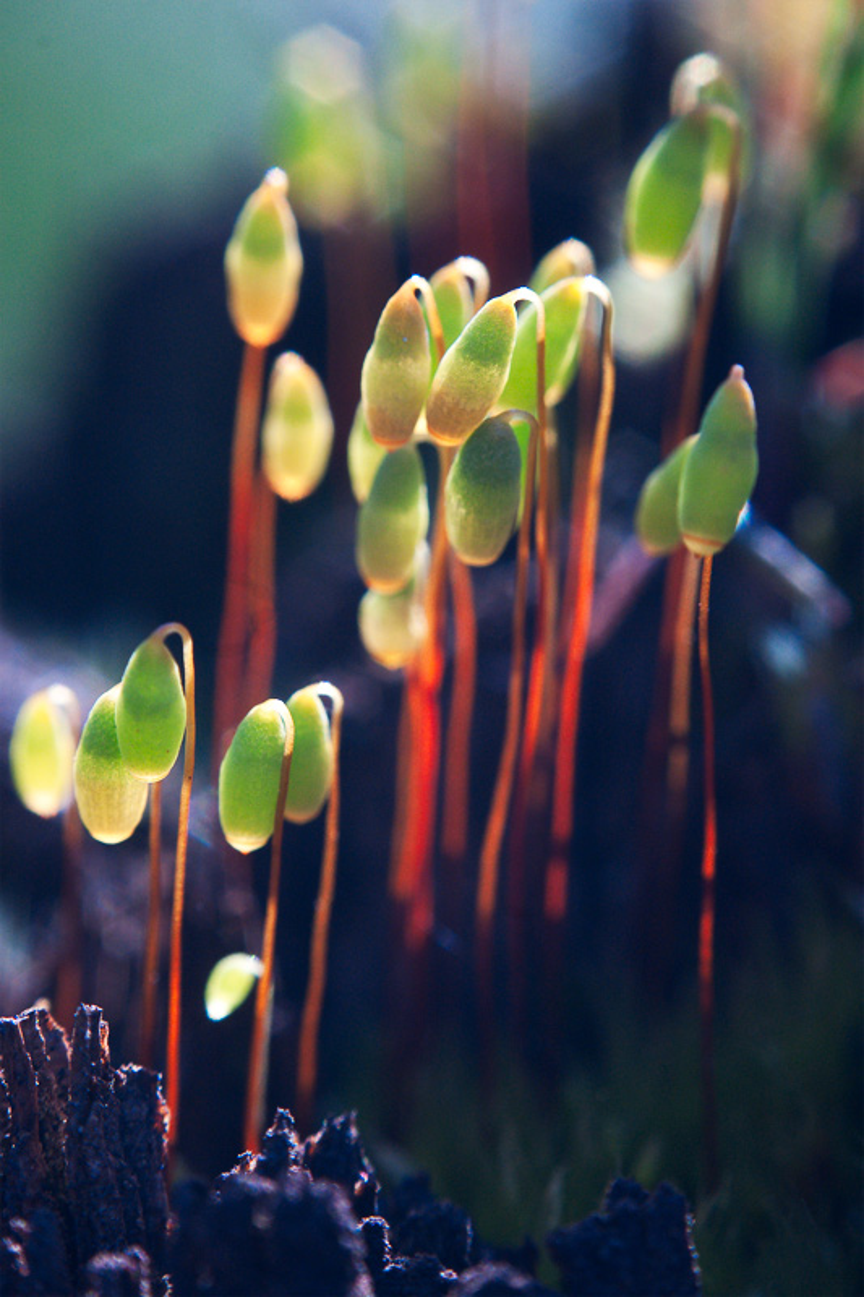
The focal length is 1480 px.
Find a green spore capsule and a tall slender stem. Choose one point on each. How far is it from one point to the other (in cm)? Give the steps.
Green spore capsule: pixel (718, 469), depth ≈ 2.6 cm
Tall slender stem: pixel (709, 892), depth ≈ 2.9 cm
Offset in the image plane ≈ 0.8 cm
Depth offset = 2.9 − 2.6 = 0.3 cm
Total distance = √(offset in the image plane² + depth offset²) = √(0.8² + 0.3²) = 0.9 cm
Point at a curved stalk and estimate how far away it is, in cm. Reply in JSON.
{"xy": [179, 889], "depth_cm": 2.6}
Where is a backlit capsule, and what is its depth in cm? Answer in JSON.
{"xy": [106, 777], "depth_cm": 2.6}
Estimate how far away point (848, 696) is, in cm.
3.8
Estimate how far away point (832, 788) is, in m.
0.038
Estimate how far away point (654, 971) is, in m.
0.038
